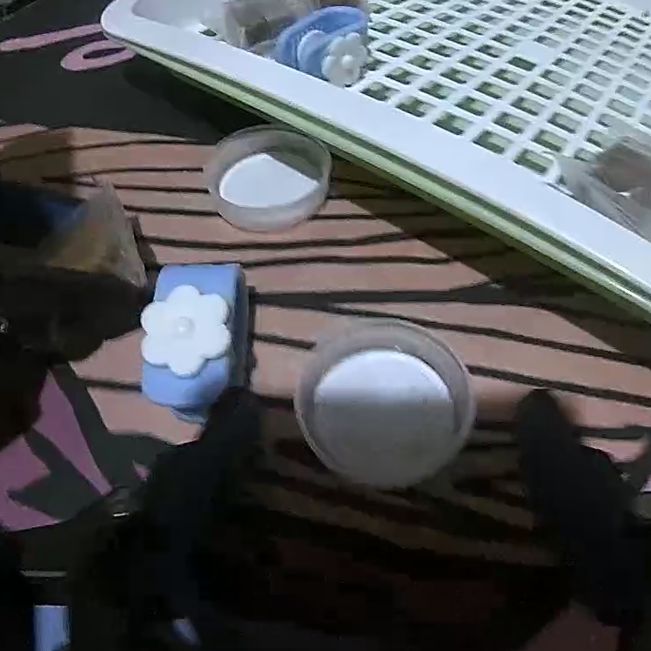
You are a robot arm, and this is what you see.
Of the small round cup and the table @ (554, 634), which sits deeper in the scene? Answer: small round cup
Edge to edge, how wide is the small round cup in millimeters? A rough figure will do. Number only. Answer: 44
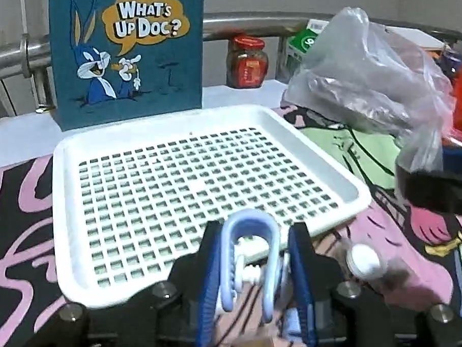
Of the white perforated tray and the red-lidded jar, which sits deeper in the scene? Answer: red-lidded jar
Edge to edge, how wide is the red-lidded jar in millimeters? A rough figure will do. Number only. Answer: 88
